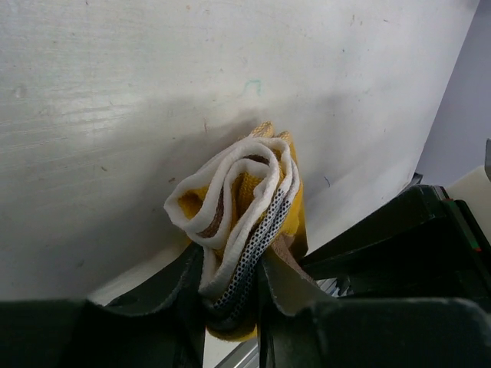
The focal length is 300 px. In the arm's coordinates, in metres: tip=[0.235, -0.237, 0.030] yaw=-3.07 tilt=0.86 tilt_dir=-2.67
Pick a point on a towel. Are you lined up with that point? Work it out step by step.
Towel: at (239, 207)
Going straight down, the gripper lands at: (202, 215)
Offset right in the picture ~ -0.008 m, after correcting for the viewing angle (in raw pixels, the point is right of the landing spot)
Offset up in the picture ~ 0.027 m
Picture right, in the arm's axes = (cos(yaw), sin(yaw)) = (cos(-3.07), sin(-3.07)) = (-0.997, -0.072)
Picture up, in the arm's axes = (-sin(yaw), cos(yaw)) = (0.072, -0.997)
Move = offset right * picture right + offset up * picture up = -0.008 * (-0.997, -0.072) + 0.027 * (0.072, -0.997) = (0.010, -0.026) m
New position = tip + move = (0.235, -0.237) + (0.010, -0.026) = (0.245, -0.263) m
Distance to move = sqrt(0.010**2 + (-0.026)**2) = 0.028 m
Lined up (within 0.02 m)? 0.028 >= 0.02, so no
